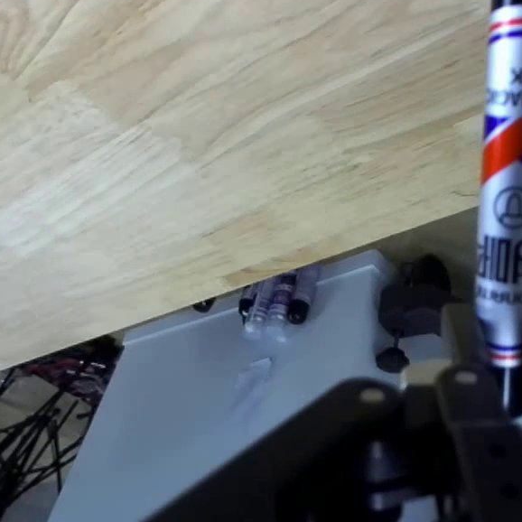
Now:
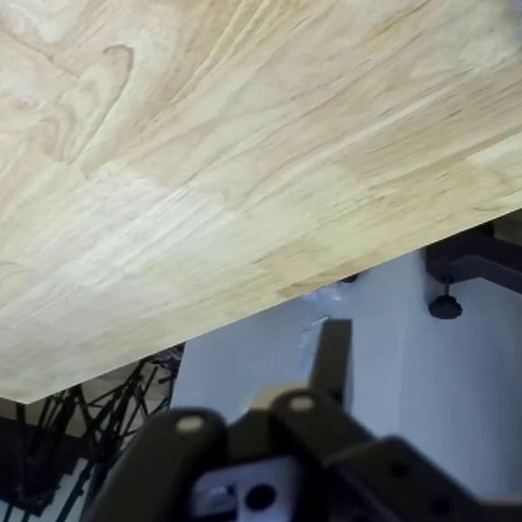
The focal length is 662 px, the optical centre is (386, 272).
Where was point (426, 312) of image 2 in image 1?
[373, 363]
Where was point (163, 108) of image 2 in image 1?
[131, 17]
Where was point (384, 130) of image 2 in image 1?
[371, 77]
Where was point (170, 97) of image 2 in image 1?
[140, 3]
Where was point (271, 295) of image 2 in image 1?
[216, 281]
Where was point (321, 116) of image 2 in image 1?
[306, 49]
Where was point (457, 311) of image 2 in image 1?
[404, 364]
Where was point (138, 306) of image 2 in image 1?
[65, 280]
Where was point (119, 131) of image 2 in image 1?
[76, 41]
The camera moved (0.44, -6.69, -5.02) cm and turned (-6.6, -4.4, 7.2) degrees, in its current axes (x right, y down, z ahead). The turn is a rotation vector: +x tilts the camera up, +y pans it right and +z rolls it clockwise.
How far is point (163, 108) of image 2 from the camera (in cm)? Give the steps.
Same point in image 1: (131, 17)
Lens distortion: small
Corrected for the turn = (131, 17) rotated by (6.6, 4.4, -7.2) degrees = (142, -34)
Disparity in y = -34 − 108 = -142 px
Pixels from centre = -34 − 272 = -306 px
Depth = (focal length × move down − pixels from centre × move ahead) / disparity = (662 × (-6.69) − (-306) × (-5.02)) / (-142) = (-4428.78 − 1536.12) / (-142) = -5964.9 / (-142) = 42.0 cm
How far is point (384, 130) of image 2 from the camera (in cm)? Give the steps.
Same point in image 1: (371, 77)
Lens distortion: small
Corrected for the turn = (371, 77) rotated by (6.6, 4.4, -7.2) degrees = (392, -9)
Disparity in y = -9 − 130 = -139 px
Pixels from centre = -9 − 272 = -281 px
Depth = (focal length × move down − pixels from centre × move ahead) / disparity = (662 × (-6.69) − (-281) × (-5.02)) / (-139) = (-4428.78 − 1410.62) / (-139) = -5839.4 / (-139) = 42.0 cm
